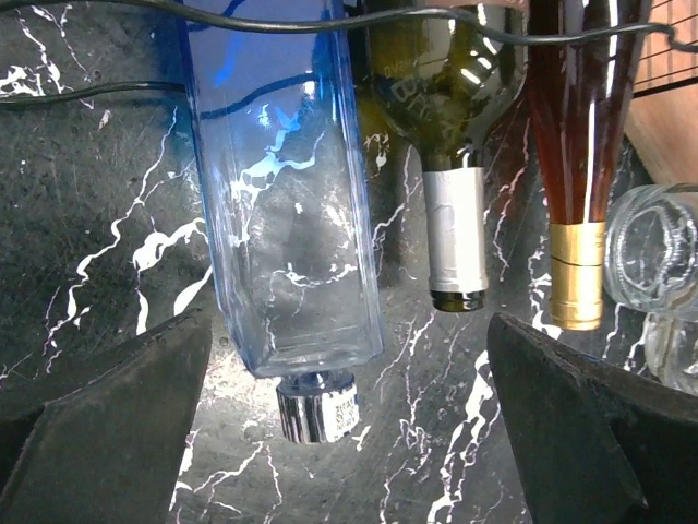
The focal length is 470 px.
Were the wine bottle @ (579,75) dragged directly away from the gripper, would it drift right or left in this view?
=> Right.
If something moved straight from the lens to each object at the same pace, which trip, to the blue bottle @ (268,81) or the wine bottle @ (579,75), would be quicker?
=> The blue bottle.
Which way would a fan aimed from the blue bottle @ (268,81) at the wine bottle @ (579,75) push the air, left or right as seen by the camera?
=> Right.
